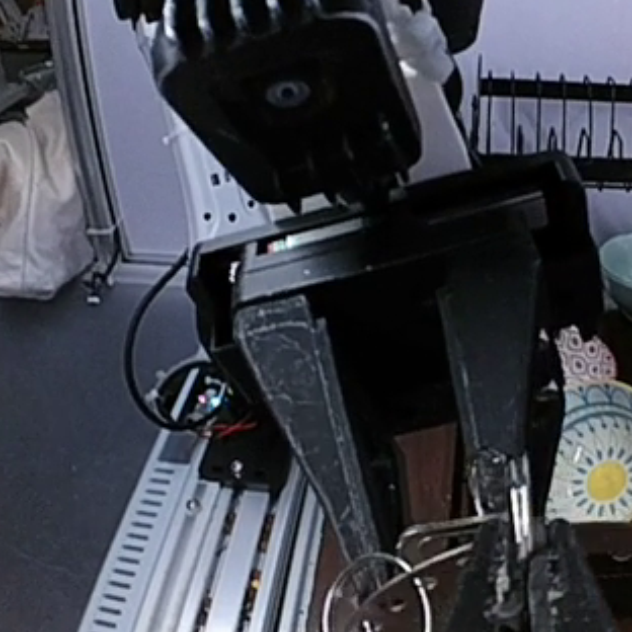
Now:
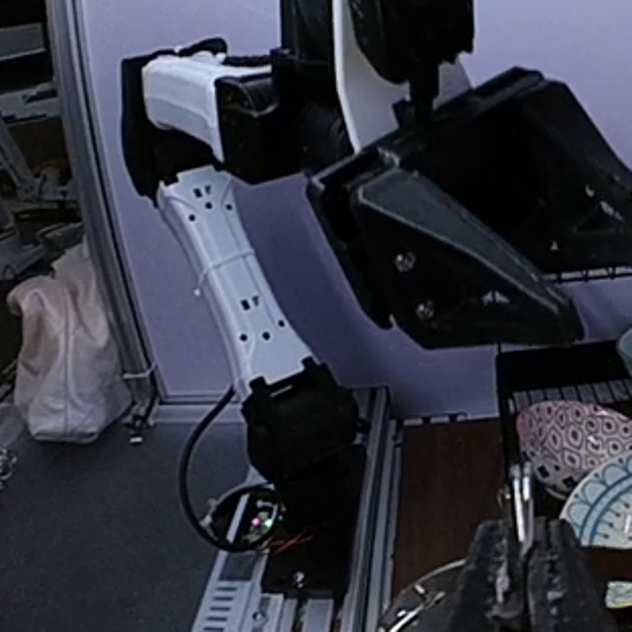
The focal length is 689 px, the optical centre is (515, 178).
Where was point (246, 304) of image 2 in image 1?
[215, 179]
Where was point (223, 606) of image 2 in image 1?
[159, 490]
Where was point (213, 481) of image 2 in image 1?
[162, 352]
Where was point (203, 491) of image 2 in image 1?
[150, 363]
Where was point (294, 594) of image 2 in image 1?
[231, 484]
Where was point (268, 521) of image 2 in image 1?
[214, 400]
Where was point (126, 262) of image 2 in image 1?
[98, 114]
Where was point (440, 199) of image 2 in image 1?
moved
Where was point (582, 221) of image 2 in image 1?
moved
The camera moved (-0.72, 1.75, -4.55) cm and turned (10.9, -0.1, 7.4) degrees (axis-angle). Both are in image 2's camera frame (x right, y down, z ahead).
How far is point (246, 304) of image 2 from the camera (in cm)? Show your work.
In image 1: (215, 179)
Lens distortion: too large to triangulate
Depth by eye ~ 50.5 cm
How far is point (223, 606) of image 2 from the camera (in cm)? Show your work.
In image 1: (159, 490)
Lens distortion: too large to triangulate
Depth by eye ~ 43.2 cm
